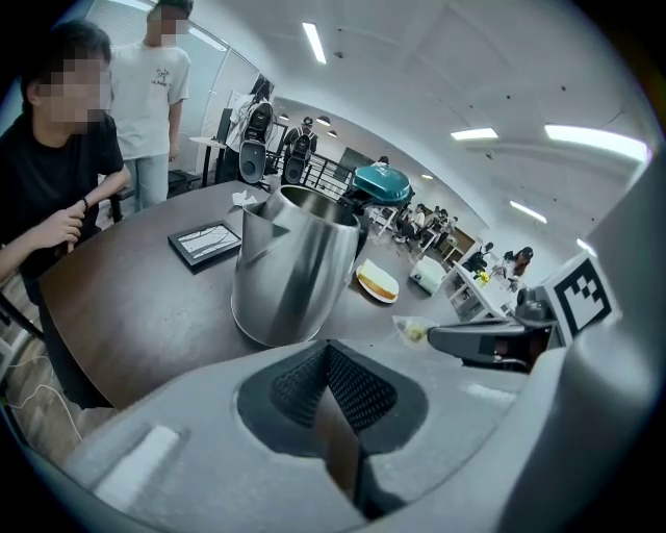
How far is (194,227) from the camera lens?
27.8cm

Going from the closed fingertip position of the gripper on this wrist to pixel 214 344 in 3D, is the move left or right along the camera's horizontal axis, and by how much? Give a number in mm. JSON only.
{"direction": "left", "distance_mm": 156}

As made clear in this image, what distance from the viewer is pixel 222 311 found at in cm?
19.8

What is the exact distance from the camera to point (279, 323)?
6.57 inches

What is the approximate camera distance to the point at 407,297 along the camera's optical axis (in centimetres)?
46.5

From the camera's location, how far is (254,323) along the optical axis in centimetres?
17.2

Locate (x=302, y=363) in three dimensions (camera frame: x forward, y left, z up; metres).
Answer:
(0.074, 0.015, -0.051)

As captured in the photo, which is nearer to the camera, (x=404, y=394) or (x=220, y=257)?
(x=404, y=394)

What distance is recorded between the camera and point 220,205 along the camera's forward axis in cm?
38.0

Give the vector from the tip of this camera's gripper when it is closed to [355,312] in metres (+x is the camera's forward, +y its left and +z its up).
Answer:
(0.211, -0.044, -0.043)

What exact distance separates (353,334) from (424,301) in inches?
14.19

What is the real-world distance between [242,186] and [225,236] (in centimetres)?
36.5

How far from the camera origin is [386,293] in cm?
39.6

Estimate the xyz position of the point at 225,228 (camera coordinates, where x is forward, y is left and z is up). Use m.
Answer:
(0.315, 0.240, 0.088)

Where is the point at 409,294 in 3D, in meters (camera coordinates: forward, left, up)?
(0.488, -0.262, -0.091)

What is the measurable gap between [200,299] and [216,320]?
4.4 cm

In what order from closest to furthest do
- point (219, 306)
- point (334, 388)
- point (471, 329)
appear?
1. point (334, 388)
2. point (471, 329)
3. point (219, 306)

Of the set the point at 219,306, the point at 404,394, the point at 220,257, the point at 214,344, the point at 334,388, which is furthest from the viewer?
the point at 220,257

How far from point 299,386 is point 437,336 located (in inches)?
6.27

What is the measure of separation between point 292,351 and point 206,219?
0.399 m

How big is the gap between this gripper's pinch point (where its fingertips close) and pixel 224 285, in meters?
0.219

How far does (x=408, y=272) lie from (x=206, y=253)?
67.2cm

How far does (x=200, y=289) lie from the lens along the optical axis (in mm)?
202

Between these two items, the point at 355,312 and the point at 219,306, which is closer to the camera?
the point at 219,306

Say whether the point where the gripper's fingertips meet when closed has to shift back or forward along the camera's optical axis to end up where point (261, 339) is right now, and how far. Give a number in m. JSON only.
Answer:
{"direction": "forward", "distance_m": 0.073}

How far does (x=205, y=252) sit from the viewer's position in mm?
244
